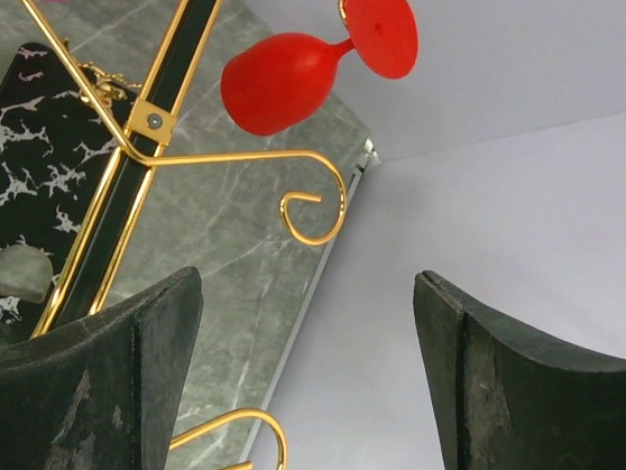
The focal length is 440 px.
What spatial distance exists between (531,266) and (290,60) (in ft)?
1.019

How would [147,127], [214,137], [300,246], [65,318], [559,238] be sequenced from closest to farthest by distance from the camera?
[65,318]
[147,127]
[559,238]
[214,137]
[300,246]

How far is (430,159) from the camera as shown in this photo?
636 millimetres

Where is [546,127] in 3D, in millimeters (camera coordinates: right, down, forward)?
(281, -129, 515)

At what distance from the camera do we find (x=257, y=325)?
0.559m

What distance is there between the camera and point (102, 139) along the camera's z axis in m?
0.434

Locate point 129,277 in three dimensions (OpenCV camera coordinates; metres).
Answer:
(-0.191, 0.044, 0.465)

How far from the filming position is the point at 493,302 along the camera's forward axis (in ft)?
1.489

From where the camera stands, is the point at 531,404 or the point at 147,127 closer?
the point at 531,404

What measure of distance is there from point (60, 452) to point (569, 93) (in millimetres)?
543

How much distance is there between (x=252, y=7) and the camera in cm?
56.5

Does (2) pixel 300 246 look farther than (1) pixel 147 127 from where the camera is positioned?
Yes

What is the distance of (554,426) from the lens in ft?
0.197

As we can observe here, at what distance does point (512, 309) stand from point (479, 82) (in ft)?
0.872

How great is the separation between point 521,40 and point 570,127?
0.121m

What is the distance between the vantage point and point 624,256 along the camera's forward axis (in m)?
0.384

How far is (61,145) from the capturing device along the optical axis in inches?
16.19
